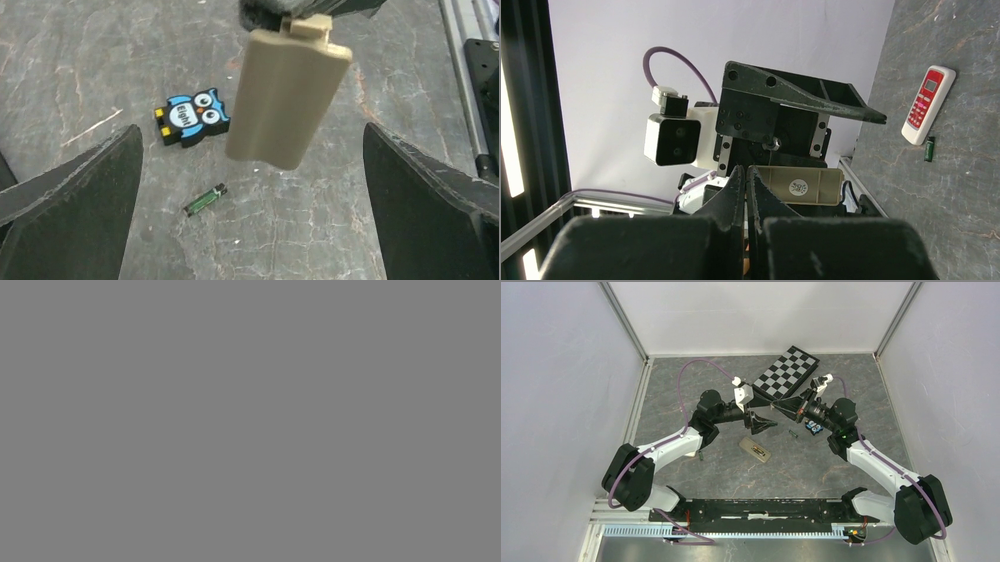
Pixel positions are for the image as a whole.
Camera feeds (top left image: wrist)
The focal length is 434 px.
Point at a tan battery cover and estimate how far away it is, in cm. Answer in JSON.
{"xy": [286, 99], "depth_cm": 10.7}
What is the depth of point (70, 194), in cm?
9.0
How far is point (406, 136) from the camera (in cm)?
45.1
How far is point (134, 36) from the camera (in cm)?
53.4
